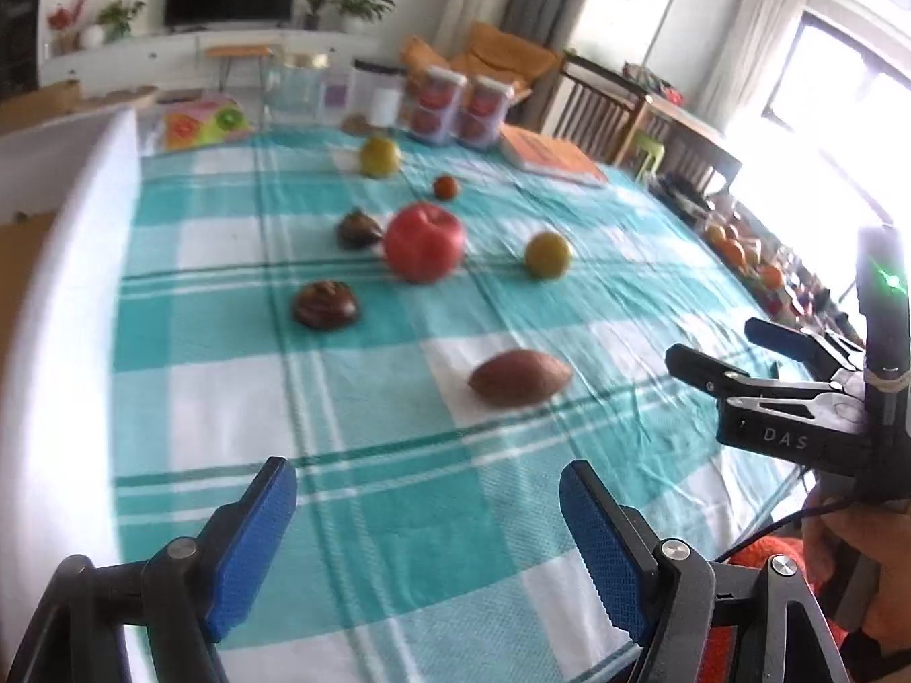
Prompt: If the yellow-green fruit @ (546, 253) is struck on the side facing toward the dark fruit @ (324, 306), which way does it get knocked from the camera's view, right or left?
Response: right

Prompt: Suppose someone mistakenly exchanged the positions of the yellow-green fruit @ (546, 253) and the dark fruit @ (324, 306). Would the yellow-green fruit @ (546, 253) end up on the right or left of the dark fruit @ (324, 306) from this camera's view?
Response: left

